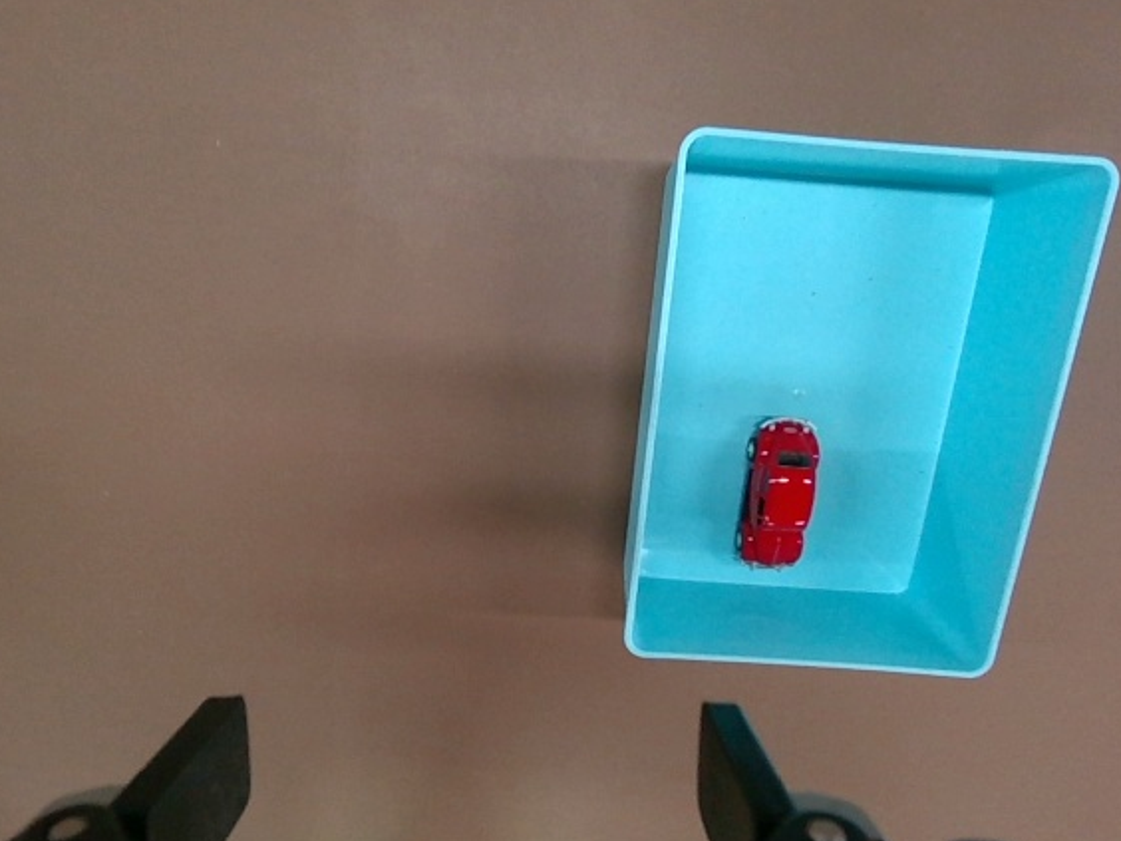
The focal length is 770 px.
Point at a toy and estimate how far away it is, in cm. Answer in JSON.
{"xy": [780, 448], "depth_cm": 52.5}
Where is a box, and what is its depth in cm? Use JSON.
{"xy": [887, 295], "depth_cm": 52.9}
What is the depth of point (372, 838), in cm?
65.0
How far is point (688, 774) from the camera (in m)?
0.630
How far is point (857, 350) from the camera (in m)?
0.540
